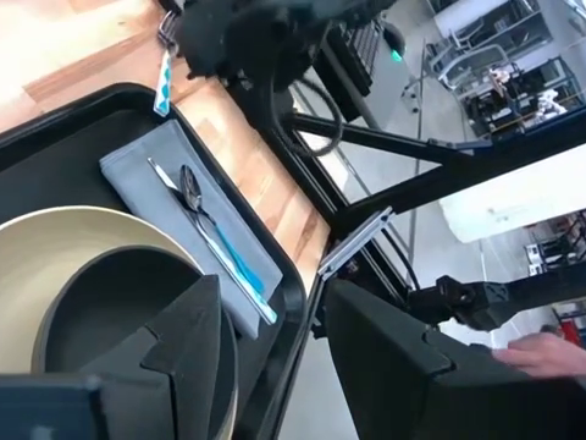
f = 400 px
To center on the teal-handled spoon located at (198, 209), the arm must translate left.
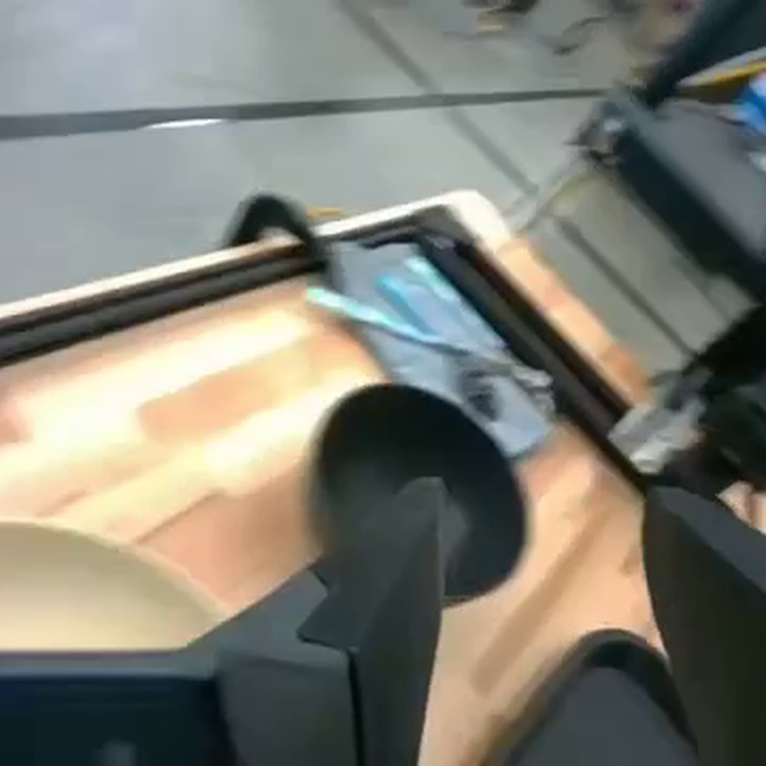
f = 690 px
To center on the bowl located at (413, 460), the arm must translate left.
